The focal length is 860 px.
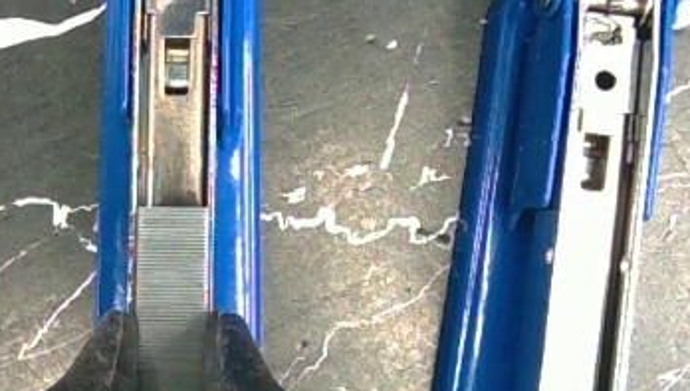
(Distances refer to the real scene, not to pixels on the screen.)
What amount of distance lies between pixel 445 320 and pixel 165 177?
73 mm

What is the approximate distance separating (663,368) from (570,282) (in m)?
0.046

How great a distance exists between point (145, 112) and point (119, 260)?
3.0 centimetres

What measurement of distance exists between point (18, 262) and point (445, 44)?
0.342ft

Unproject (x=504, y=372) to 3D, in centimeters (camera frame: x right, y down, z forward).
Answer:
(3.1, 3.5, 17.6)

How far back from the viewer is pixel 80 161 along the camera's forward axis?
0.182 metres

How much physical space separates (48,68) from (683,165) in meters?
0.140

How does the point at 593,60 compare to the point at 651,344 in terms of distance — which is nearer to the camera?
the point at 593,60

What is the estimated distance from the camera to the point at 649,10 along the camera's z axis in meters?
0.172

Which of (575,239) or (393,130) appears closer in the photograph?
(575,239)

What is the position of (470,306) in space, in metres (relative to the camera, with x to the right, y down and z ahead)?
(0.026, 0.023, 0.185)

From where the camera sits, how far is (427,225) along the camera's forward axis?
0.191 meters

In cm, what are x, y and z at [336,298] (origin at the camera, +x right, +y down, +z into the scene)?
(-0.3, 2.3, 18.8)

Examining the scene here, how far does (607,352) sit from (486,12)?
76 mm

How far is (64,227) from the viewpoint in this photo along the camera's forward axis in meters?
0.181

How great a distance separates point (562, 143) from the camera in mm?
166

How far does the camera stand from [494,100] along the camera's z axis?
187mm

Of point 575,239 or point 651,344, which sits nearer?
point 575,239

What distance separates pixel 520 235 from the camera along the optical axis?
0.177m

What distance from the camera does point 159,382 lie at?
142 mm

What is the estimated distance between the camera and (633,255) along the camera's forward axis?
166 millimetres
